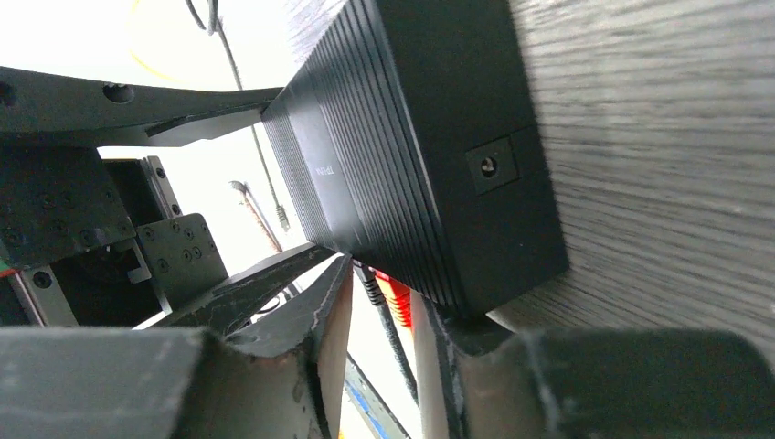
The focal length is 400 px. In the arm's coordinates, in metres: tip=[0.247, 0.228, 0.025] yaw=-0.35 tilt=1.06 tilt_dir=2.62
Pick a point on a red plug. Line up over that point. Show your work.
Red plug: pixel (395, 297)
Going straight down, the gripper lands at: (416, 250)
Error right in the picture ≈ 0.010 m, ignoring height (the point only appears left of the landing spot because of the viewpoint)
Error up in the picture ≈ -0.009 m
Picture right, in the arm's axes = (cos(yaw), sin(yaw)) = (cos(-0.35), sin(-0.35)) = (0.939, -0.343)
Picture up, in the arm's axes = (-sin(yaw), cos(yaw)) = (0.343, 0.939)
Move = error right * picture right + error up * picture up = 0.010 * (0.939, -0.343) + (-0.009) * (0.343, 0.939) = (0.006, -0.012) m
Goal = tip + move = (0.247, 0.228) + (0.006, -0.012) = (0.253, 0.216) m
Length of the move = sqrt(0.006^2 + (-0.012)^2) = 0.013 m
Lined up before the move (within 0.02 m)? 0.013 < 0.02, so yes
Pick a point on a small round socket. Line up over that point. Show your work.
Small round socket: pixel (489, 166)
Going straight down, the gripper lands at: (416, 250)
Error right in the picture ≈ 0.042 m
Error up in the picture ≈ 0.070 m
Picture right, in the arm's axes = (cos(yaw), sin(yaw)) = (cos(-0.35), sin(-0.35)) = (0.939, -0.343)
Picture up, in the arm's axes = (-sin(yaw), cos(yaw)) = (0.343, 0.939)
Move = error right * picture right + error up * picture up = 0.042 * (0.939, -0.343) + 0.070 * (0.343, 0.939) = (0.063, 0.051) m
Goal = tip + move = (0.247, 0.228) + (0.063, 0.051) = (0.310, 0.279) m
Length of the move = sqrt(0.063^2 + 0.051^2) = 0.081 m
Lined up before the move (within 0.02 m)? 0.081 >= 0.02, so no
